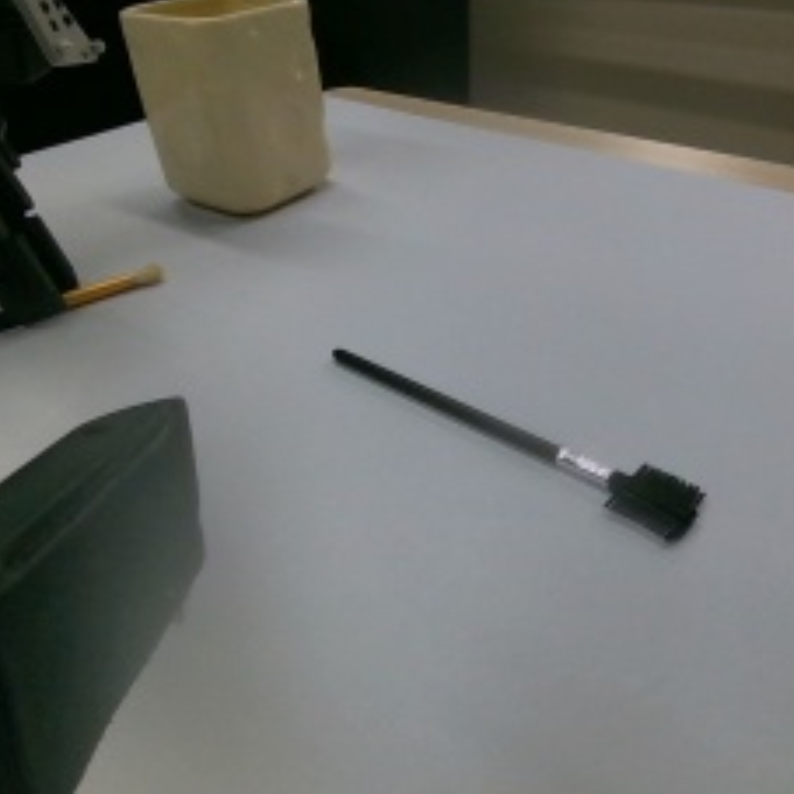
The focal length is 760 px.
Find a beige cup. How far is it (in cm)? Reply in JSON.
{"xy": [222, 47], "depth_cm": 39.2}
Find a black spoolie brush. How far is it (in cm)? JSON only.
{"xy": [659, 501], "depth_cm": 23.6}
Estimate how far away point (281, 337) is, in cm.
33.5
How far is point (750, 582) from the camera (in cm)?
21.2
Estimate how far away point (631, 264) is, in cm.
37.7
